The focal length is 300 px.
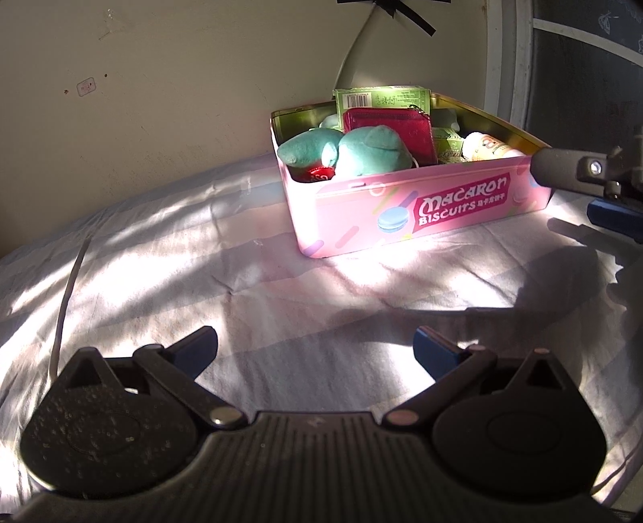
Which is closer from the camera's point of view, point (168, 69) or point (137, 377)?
point (137, 377)

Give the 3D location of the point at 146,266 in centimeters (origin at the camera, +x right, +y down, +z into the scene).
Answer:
(-17.8, 0.9, 28.5)

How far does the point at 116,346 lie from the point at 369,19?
0.559 meters

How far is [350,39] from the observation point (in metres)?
0.390

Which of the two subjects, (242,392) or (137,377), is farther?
(242,392)

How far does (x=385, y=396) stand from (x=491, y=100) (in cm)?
64.6

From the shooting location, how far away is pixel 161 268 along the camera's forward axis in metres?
0.279

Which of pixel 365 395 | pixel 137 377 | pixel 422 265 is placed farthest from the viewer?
pixel 422 265

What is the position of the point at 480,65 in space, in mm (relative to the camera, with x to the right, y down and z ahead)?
(351, -407, 462)

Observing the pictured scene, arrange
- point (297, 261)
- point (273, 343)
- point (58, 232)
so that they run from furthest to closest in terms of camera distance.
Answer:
point (58, 232), point (297, 261), point (273, 343)

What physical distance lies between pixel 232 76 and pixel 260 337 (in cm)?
38.9

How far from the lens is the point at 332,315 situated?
0.212 m

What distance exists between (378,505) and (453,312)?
0.606 feet

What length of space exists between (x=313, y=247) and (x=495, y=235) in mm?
176

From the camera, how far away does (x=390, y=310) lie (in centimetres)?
20.7

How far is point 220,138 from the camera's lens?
44.5 centimetres

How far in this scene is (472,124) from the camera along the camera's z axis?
385 mm

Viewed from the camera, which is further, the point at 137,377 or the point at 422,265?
the point at 422,265

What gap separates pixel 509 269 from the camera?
216mm

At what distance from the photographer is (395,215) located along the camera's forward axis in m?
0.240

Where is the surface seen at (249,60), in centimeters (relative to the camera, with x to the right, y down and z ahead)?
(-9.7, -30.0, 37.6)

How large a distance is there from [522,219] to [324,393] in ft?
0.871

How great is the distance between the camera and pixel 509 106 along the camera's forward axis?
48.9cm
